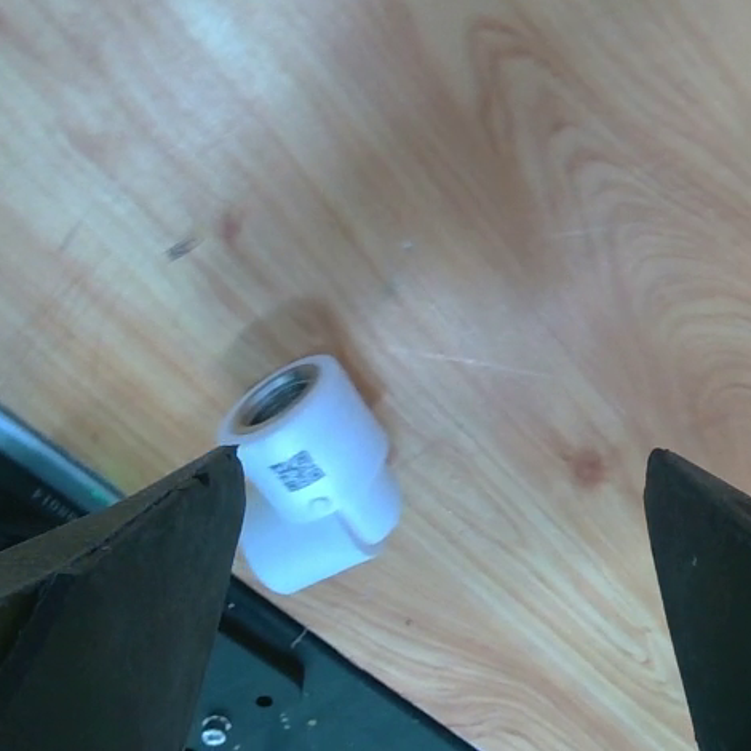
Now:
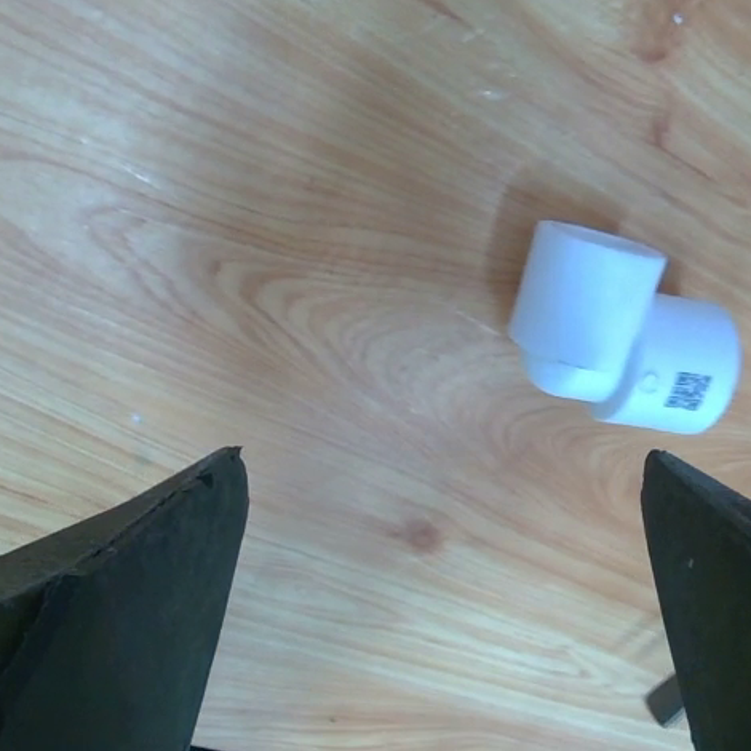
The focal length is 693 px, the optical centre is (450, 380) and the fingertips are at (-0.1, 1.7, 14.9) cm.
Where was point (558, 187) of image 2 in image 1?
out of view
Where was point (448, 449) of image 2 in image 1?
[655, 391]
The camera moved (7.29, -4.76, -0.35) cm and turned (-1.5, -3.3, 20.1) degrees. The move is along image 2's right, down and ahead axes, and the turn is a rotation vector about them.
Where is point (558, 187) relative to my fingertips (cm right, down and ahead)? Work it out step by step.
Match in image 1: out of view, so can't triangulate
Depth ≈ 18.5 cm
Right of the camera = (x - centre x) · depth / focal length = (558 - 450) · 18.5 / 693 = 2.9 cm
Down from the camera = (y - centre y) · depth / focal length = (187 - 380) · 18.5 / 693 = -5.2 cm
Offset = (right, down, depth) - fingertips = (2.9, -5.2, 18.5) - (-0.1, 1.7, 14.9) = (3.0, -6.9, 3.6) cm
Between the fingers? no
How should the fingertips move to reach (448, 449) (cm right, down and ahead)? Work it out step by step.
Match in image 1: (655, 391)
Lens distortion: small
Corrected for the turn = (655, 391) rotated by (1.5, 3.3, -20.1) degrees = (687, 294)
Shift in x = 687 - 448 = 239 px
Pixels from centre = 687 - 450 = 237 px
Depth = (focal length · move right - pixels from centre · move ahead) / shift = (693 · 7.29 - 237 · (-0.35)) / 239 = (5051.97 - (-82.95)) / 239 = 5134.92 / 239 = 21.5 cm
Right of the camera = (x - centre x) · depth / focal length = (448 - 450) · 21.5 / 693 = -0.1 cm
Down from the camera = (y - centre y) · depth / focal length = (449 - 380) · 21.5 / 693 = 2.1 cm
Offset = (right, down, depth) - fingertips = (-0.1, 2.1, 21.5) - (-0.1, 1.7, 14.9) = (0.0, 0.4, 6.6) cm
Between the fingers? no
